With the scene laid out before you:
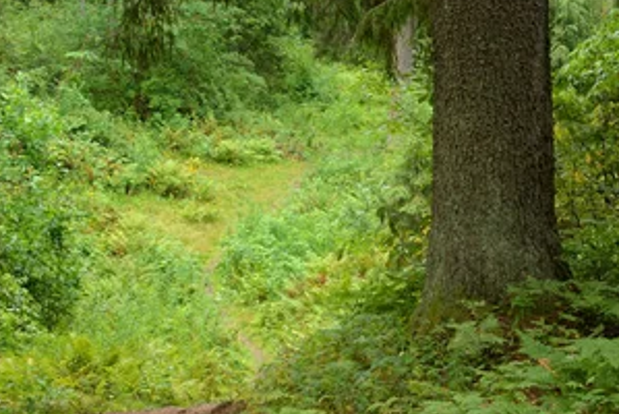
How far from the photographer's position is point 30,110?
15546 mm

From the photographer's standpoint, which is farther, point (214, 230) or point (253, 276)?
point (214, 230)

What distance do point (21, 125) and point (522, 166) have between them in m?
10.8

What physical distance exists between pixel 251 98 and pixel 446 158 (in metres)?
23.6

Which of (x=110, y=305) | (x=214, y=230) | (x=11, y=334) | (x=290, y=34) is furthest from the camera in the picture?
(x=290, y=34)

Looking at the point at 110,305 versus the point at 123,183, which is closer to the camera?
the point at 110,305

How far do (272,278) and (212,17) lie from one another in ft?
45.7

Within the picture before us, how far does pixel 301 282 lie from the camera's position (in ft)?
54.5

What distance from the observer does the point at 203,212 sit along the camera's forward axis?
70.1ft

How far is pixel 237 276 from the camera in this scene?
57.8ft

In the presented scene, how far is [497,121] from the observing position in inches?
248

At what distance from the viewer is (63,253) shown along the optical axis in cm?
1506

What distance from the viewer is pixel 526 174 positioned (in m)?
6.37

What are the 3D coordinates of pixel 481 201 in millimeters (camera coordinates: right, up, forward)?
(1059, 32, 6355)

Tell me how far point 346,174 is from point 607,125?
14.4 meters

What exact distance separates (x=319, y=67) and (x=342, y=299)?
24.4 m

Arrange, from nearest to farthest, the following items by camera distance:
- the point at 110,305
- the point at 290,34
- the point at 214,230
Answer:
the point at 110,305 → the point at 214,230 → the point at 290,34

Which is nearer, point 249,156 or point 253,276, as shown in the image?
point 253,276

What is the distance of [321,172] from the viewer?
79.7ft

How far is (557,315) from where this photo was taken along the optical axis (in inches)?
242

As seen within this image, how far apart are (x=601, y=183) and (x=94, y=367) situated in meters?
5.64

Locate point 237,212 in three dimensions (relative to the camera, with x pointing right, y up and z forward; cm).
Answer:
(-159, -11, 2201)

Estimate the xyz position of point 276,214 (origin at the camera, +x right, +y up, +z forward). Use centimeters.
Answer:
(-70, -15, 2112)
